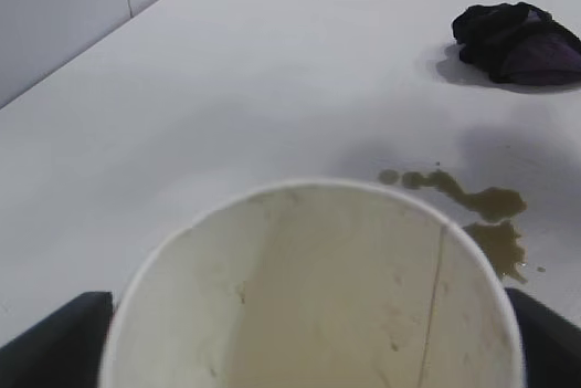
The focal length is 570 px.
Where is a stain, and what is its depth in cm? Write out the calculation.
Pixel: (495, 203)
Endpoints: (401, 178), (521, 211)
Size in the image = sqrt((521 - 401)^2 + (211 - 178)^2) = 124 px
Physical size: about 6.5 cm
Depth = focal length * physical size / size in the image = 570 * 6.5 / 124 = 29.9 cm
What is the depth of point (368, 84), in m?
0.38
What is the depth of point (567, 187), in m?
0.31
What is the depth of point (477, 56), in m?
0.36
